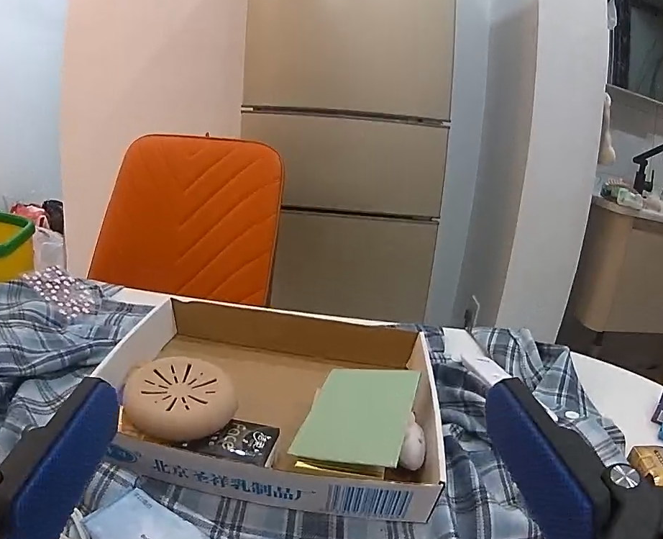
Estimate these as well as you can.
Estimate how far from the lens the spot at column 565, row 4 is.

approximately 95.1 cm

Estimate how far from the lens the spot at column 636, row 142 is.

approximately 145.1 cm

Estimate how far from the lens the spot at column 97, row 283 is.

approximately 47.9 cm

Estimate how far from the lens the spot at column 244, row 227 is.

approximately 65.0 cm

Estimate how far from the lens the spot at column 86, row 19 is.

approximately 137.5 cm

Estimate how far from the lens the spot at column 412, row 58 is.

approximately 97.0 cm

